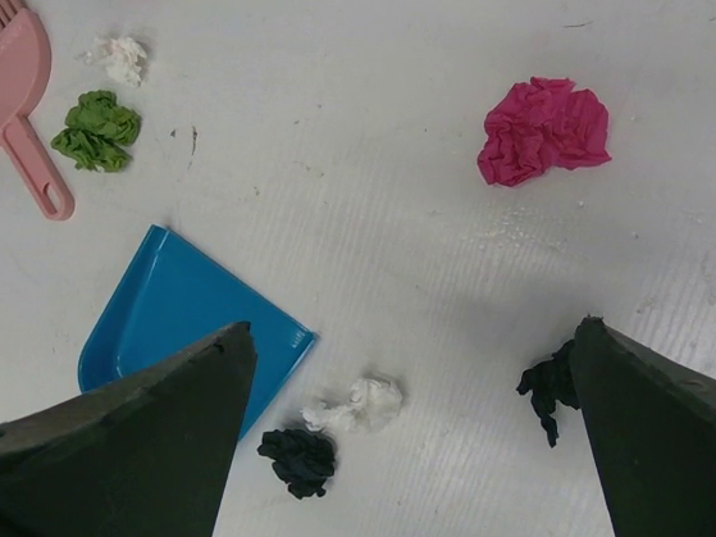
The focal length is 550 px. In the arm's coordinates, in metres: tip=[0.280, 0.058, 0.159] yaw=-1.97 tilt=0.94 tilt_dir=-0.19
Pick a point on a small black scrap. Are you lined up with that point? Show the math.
Small black scrap: at (297, 449)
Spot straight below the gripper: (492, 310)
Error right in the image ≈ -0.106 m
Error up in the image ≈ -0.077 m
Image right, in the arm's axes = (cos(yaw), sin(yaw)) = (cos(-1.97), sin(-1.97)) = (-0.389, -0.921)
Image up, in the arm's axes = (-sin(yaw), cos(yaw)) = (0.921, -0.389)
Move = error right × image right + error up × image up = -0.106 × (-0.389, -0.921) + (-0.077) × (0.921, -0.389) = (-0.030, 0.128) m
Goal = tip + move = (0.280, 0.058) + (-0.030, 0.128) = (0.250, 0.186) m
Distance to move = √((-0.030)² + 0.128²) = 0.131 m
Lined up (within 0.02 m)? 0.131 ≥ 0.02, so no
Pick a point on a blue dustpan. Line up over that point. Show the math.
Blue dustpan: at (179, 297)
Spot straight below the gripper: (492, 310)
Error right in the image ≈ -0.193 m
Error up in the image ≈ 0.005 m
Image right, in the arm's axes = (cos(yaw), sin(yaw)) = (cos(-1.97), sin(-1.97)) = (-0.389, -0.921)
Image up, in the arm's axes = (-sin(yaw), cos(yaw)) = (0.921, -0.389)
Move = error right × image right + error up × image up = -0.193 × (-0.389, -0.921) + 0.005 × (0.921, -0.389) = (0.080, 0.176) m
Goal = tip + move = (0.280, 0.058) + (0.080, 0.176) = (0.360, 0.234) m
Distance to move = √(0.080² + 0.176²) = 0.193 m
Lined up to begin with (within 0.02 m)? 0.193 ≥ 0.02, so no
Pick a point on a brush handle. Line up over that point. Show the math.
Brush handle: at (22, 144)
Spot straight below the gripper: (492, 310)
Error right in the image ≈ -0.323 m
Error up in the image ≈ 0.110 m
Image right, in the arm's axes = (cos(yaw), sin(yaw)) = (cos(-1.97), sin(-1.97)) = (-0.389, -0.921)
Image up, in the arm's axes = (-sin(yaw), cos(yaw)) = (0.921, -0.389)
Move = error right × image right + error up × image up = -0.323 × (-0.389, -0.921) + 0.110 × (0.921, -0.389) = (0.227, 0.255) m
Goal = tip + move = (0.280, 0.058) + (0.227, 0.255) = (0.507, 0.313) m
Distance to move = √(0.227² + 0.255²) = 0.341 m
Lined up to begin with (within 0.02 m)? 0.341 ≥ 0.02, so no
